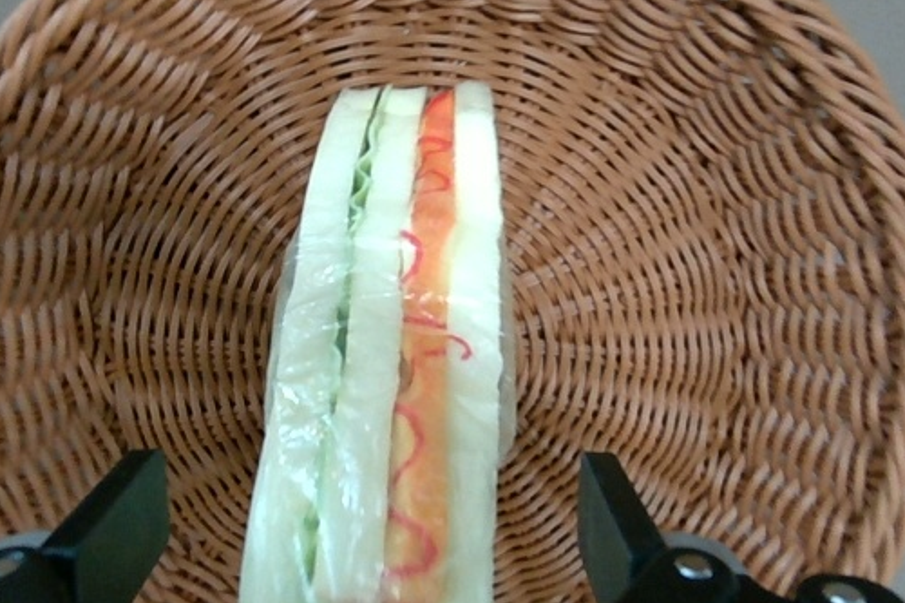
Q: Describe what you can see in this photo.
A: A sandwich in clear plastic wrap lies in a round, brown woven basket, with its layered cut side facing up. White bread surrounds a strip of green and an orange-red filling, and there are red squiggly marks over the filling. Two dark gripper fingers reach in from the bottom corners.
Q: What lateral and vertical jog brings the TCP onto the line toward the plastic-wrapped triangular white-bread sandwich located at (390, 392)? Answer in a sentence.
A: The alignment correction needed for the plastic-wrapped triangular white-bread sandwich located at (390, 392) in the gripper's own frame is 0.4 cm right and 2.3 cm up.
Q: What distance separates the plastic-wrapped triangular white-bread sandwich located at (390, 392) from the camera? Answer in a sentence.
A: The distance between the camera and the plastic-wrapped triangular white-bread sandwich located at (390, 392) comes out to 14.6 cm.
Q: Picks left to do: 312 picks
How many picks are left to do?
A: There are 312 picks left to do.
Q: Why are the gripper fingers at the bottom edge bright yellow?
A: The gripper fingers aren't yellow; they are black.
